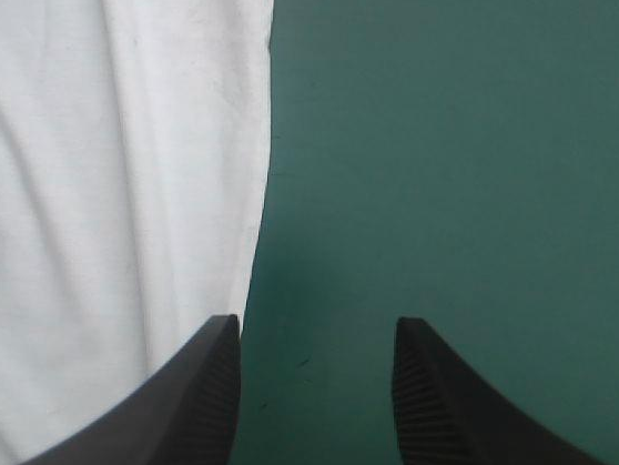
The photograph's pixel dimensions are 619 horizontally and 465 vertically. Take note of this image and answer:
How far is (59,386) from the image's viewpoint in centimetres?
27.6

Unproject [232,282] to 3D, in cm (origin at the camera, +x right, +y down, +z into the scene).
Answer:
(-4.1, 2.7, 29.5)

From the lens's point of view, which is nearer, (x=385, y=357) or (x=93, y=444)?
(x=93, y=444)

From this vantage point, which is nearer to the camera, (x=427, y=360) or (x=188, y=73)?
(x=427, y=360)

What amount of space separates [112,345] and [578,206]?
27.3 cm

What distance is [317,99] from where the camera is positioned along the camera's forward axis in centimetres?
31.0

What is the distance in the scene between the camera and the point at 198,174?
11.72 inches

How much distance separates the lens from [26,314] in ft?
0.952

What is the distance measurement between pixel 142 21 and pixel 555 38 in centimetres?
23.8

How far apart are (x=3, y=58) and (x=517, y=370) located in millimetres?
330

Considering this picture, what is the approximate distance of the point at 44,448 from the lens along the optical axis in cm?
28.8

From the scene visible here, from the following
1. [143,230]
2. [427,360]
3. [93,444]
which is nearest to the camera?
[93,444]

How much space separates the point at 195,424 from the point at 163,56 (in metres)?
0.255

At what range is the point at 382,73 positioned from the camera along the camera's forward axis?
12.36 inches

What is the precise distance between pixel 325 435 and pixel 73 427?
132 millimetres

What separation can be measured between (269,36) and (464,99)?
0.119 meters

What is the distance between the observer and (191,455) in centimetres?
8.2

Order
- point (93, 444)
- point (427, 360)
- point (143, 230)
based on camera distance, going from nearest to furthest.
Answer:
point (93, 444)
point (427, 360)
point (143, 230)

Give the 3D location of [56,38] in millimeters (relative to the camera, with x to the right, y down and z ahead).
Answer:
(-136, -104, 293)

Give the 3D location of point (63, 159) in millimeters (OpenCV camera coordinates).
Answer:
(-130, -39, 292)

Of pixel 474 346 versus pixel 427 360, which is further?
pixel 474 346

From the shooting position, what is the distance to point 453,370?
0.095m

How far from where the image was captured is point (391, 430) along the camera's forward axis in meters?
0.312
